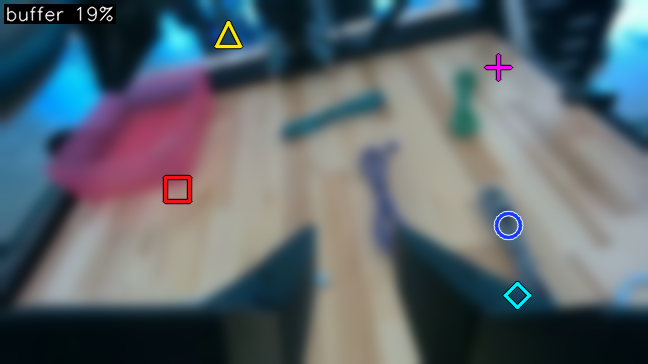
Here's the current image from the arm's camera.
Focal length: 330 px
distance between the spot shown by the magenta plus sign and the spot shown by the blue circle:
32.7 cm
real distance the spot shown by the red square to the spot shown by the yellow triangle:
179.3 cm
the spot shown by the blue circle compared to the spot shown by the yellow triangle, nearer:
the spot shown by the blue circle
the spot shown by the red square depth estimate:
46.5 cm
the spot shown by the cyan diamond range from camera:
6.2 cm
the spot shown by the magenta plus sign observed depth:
51.9 cm
